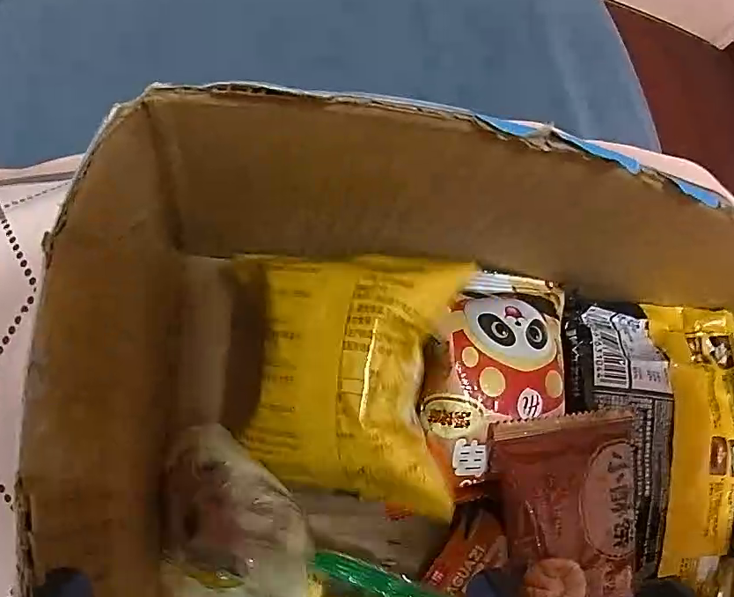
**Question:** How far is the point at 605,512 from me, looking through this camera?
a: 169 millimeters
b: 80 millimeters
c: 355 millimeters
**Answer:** a

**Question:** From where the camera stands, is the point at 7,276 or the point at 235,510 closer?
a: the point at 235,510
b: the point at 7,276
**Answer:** a

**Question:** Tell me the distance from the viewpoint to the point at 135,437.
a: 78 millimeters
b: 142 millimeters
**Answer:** b

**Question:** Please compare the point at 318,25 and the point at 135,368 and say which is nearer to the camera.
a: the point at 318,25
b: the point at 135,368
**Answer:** b

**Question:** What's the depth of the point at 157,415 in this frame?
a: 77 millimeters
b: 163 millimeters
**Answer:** b

